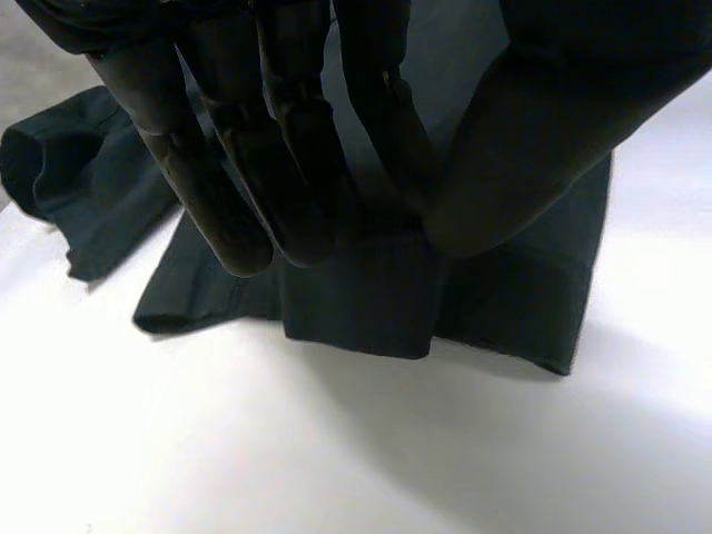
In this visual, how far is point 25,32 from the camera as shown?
570 millimetres

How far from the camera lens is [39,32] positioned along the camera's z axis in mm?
582

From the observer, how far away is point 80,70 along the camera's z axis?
0.623m

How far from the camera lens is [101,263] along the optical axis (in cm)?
37.0

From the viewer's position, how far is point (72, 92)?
24.48 inches

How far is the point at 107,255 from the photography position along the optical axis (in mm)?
371
